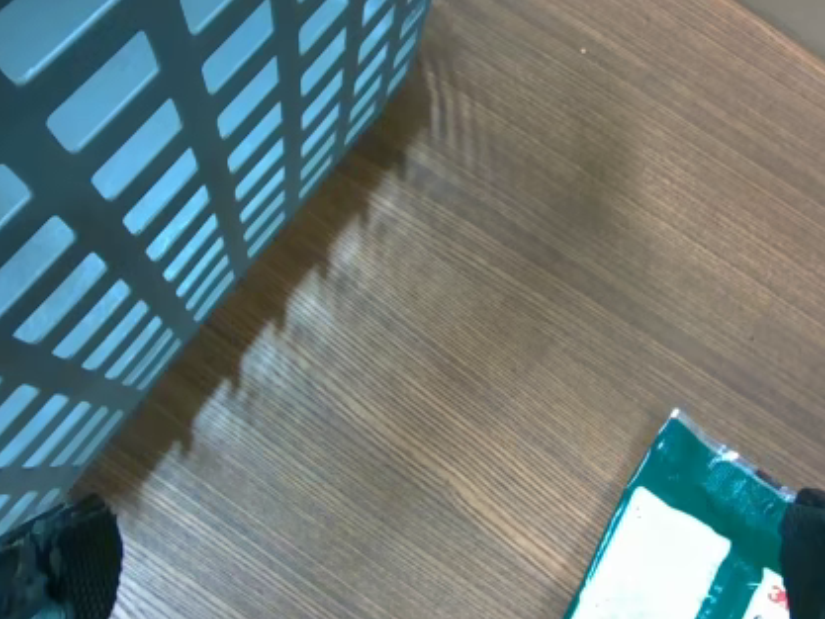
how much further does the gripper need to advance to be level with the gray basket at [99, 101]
5.8 centimeters more.
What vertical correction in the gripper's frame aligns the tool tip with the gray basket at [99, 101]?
Move the gripper 5.3 centimeters up.
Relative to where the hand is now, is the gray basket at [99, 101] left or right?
Hmm, left.
